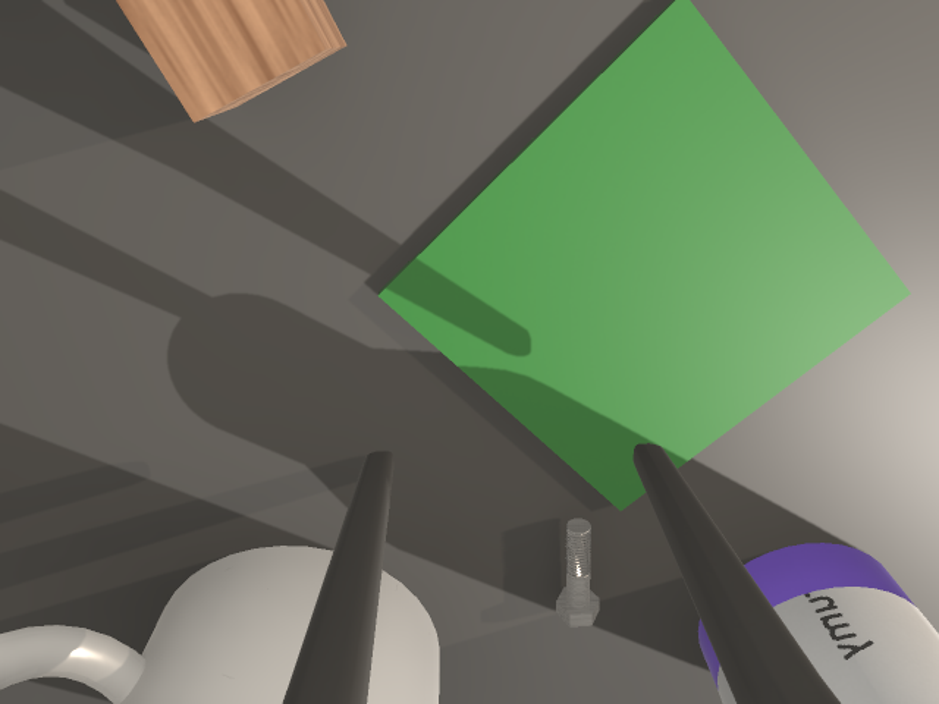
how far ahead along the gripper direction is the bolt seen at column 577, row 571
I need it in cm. Roughly 1.7 centimetres.
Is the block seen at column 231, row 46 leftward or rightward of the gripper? Left.
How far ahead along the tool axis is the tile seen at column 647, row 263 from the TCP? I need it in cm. Roughly 2.1 centimetres.
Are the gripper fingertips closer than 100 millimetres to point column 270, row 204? Yep.
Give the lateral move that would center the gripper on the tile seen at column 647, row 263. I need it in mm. Right: 28 millimetres.
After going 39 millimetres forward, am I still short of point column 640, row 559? Nope.
